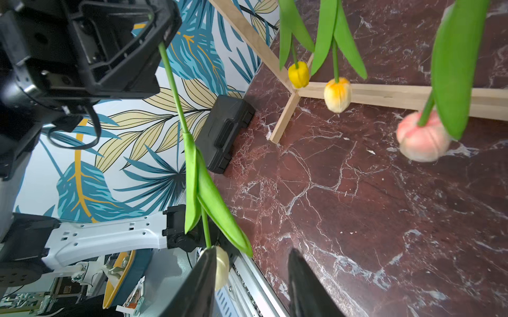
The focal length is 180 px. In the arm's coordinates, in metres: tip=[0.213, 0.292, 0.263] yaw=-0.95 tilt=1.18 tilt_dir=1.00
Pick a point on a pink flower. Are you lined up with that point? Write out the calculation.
Pink flower: pixel (424, 142)
Where the gripper would land if it went straight down: (369, 271)
Offset right in the picture ≈ 0.104 m
Offset up in the picture ≈ 0.095 m
Picture right, in the arm's axes = (cos(yaw), sin(yaw)) = (cos(-0.95), sin(-0.95)) = (0.582, -0.813)
Picture up, in the arm's axes = (-sin(yaw), cos(yaw)) = (0.813, 0.582)
Move = offset right * picture right + offset up * picture up = 0.104 * (0.582, -0.813) + 0.095 * (0.813, 0.582) = (0.138, -0.029) m
New position = tip + move = (0.213, 0.292) + (0.138, -0.029) = (0.351, 0.263) m
Distance to move = sqrt(0.138^2 + (-0.029)^2) = 0.141 m
Lined up (within 0.02 m)? 0.141 >= 0.02, so no
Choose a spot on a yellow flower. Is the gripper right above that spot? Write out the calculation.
Yellow flower: pixel (337, 90)
Where the gripper would land if it went straight down: (369, 271)
Offset right in the picture ≈ 0.054 m, ignoring height (the point only appears left of the landing spot because of the viewpoint)
Offset up in the picture ≈ 0.190 m
Picture right, in the arm's axes = (cos(yaw), sin(yaw)) = (cos(-0.95), sin(-0.95)) = (0.582, -0.813)
Picture up, in the arm's axes = (-sin(yaw), cos(yaw)) = (0.813, 0.582)
Move = offset right * picture right + offset up * picture up = 0.054 * (0.582, -0.813) + 0.190 * (0.813, 0.582) = (0.186, 0.067) m
New position = tip + move = (0.213, 0.292) + (0.186, 0.067) = (0.399, 0.359) m
Distance to move = sqrt(0.186^2 + 0.067^2) = 0.198 m
Lined up (within 0.02 m)? 0.198 >= 0.02, so no
